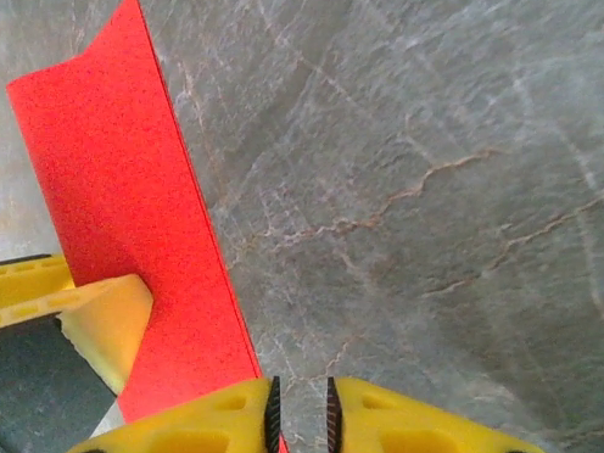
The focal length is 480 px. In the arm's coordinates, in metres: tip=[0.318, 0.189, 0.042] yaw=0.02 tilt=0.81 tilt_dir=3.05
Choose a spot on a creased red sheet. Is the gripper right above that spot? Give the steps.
Creased red sheet: at (99, 127)
Going straight down, the gripper lands at: (383, 346)
Error right in the picture ~ -0.120 m
Error up in the picture ~ 0.036 m
Picture right, in the arm's axes = (cos(yaw), sin(yaw)) = (cos(0.02), sin(0.02)) = (1.000, 0.020)
Picture up, in the arm's axes = (-sin(yaw), cos(yaw)) = (-0.020, 1.000)
Move = error right * picture right + error up * picture up = -0.120 * (1.000, 0.020) + 0.036 * (-0.020, 1.000) = (-0.121, 0.034) m
New position = tip + move = (0.318, 0.189) + (-0.121, 0.034) = (0.197, 0.223) m
Distance to move = sqrt((-0.121)**2 + 0.034**2) = 0.126 m
Lined up (within 0.02 m)? 0.126 >= 0.02, so no
